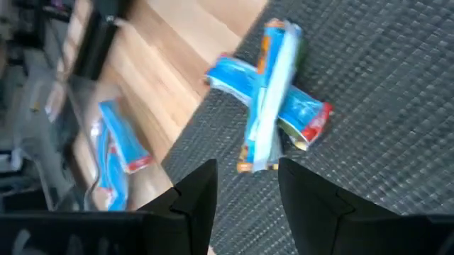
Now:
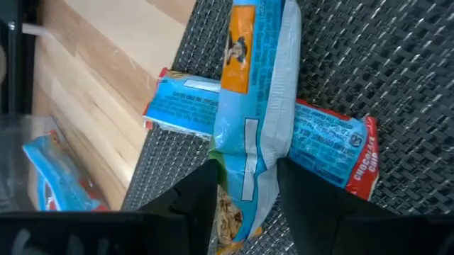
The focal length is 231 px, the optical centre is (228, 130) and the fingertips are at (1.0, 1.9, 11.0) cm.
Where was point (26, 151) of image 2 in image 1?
[100, 108]
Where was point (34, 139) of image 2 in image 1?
[105, 101]
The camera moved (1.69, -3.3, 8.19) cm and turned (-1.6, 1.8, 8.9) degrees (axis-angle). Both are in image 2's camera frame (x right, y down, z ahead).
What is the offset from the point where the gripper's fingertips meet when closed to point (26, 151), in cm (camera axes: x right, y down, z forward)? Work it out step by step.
Same point in image 1: (100, 108)
Lens distortion: small
Corrected for the turn = (100, 108) rotated by (1.6, -1.8, -8.9) degrees = (88, 122)
Parallax in x = 88 - 26 = 62 px
Pixels from centre = 88 - 228 = -140 px
Depth = (focal length × move right - pixels from centre × move ahead) / parallax = (231 × 1.69 - (-140) × 8.19) / 62 = (390.39 - (-1146.6)) / 62 = 1536.99 / 62 = 24.8 cm
Right of the camera ≈ -22.1 cm
Down from the camera ≈ 2.4 cm
From the fingertips = (right, down, depth) - fingertips = (-22.1, 2.4, 24.8) - (1.0, 1.9, 11.0) = (-23.1, 0.5, 13.8) cm
Would the fingertips close on that exact spot? no
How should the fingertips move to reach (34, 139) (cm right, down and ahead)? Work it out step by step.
Same point in image 1: (105, 101)
Lens distortion: small
Corrected for the turn = (105, 101) rotated by (1.6, -1.8, -8.9) degrees = (92, 114)
Parallax in x = 92 - 34 = 58 px
Pixels from centre = 92 - 228 = -136 px
Depth = (focal length × move right - pixels from centre × move ahead) / parallax = (231 × 1.69 - (-136) × 8.19) / 58 = (390.39 - (-1113.84)) / 58 = 1504.23 / 58 = 25.9 cm
Right of the camera ≈ -22.2 cm
Down from the camera ≈ 1.1 cm
From the fingertips = (right, down, depth) - fingertips = (-22.2, 1.1, 25.9) - (1.0, 1.9, 11.0) = (-23.2, -0.8, 14.9) cm
Would the fingertips close on that exact spot? no
